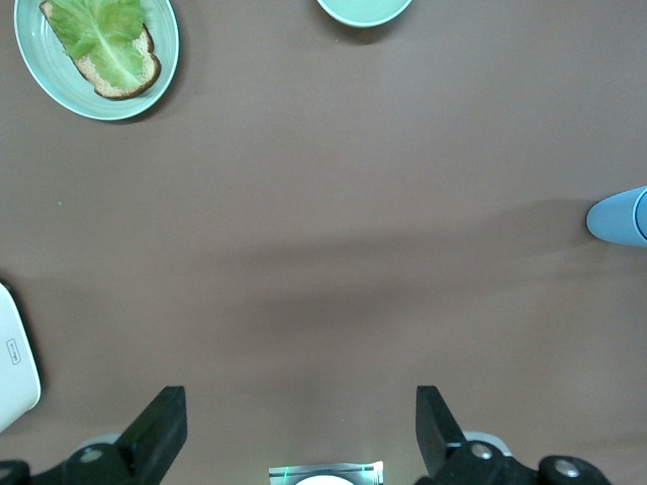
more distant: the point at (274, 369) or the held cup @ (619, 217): point at (274, 369)
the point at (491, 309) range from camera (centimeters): 59
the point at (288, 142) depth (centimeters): 53
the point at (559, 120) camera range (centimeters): 52
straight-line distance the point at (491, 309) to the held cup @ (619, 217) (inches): 8
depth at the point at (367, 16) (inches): 19
